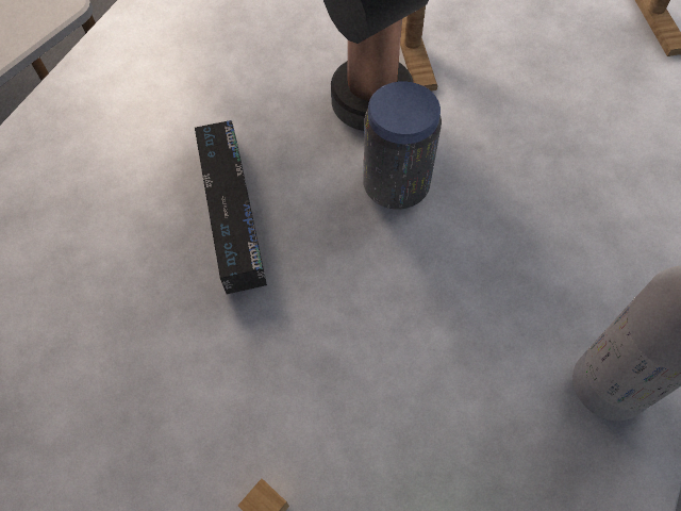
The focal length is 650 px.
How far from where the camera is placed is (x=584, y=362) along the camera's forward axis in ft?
2.06

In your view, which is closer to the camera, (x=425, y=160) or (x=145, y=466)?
(x=145, y=466)

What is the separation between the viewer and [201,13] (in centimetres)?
92.4

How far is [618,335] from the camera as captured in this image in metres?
0.54

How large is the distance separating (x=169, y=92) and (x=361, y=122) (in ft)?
0.86

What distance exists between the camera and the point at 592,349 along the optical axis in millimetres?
612

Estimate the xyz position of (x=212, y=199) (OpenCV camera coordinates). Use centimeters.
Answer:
(-14.4, -6.3, 72.2)

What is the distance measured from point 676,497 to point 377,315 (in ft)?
1.09

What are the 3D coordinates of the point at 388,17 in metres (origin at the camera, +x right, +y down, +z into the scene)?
(0.050, -0.247, 0.669)

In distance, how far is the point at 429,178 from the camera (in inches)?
28.76

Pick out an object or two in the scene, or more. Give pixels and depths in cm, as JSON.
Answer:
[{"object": "jar", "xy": [400, 144], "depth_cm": 65.5}, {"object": "block", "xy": [263, 499], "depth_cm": 57.8}, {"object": "box", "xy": [229, 209], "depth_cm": 71.6}]

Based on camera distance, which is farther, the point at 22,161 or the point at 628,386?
the point at 22,161

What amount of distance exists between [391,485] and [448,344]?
15.6 cm

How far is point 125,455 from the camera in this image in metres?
0.63

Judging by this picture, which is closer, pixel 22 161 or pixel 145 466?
pixel 145 466

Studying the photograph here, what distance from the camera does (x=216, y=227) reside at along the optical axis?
705 mm

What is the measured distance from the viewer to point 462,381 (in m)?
0.66

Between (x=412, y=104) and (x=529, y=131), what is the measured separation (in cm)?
22.4
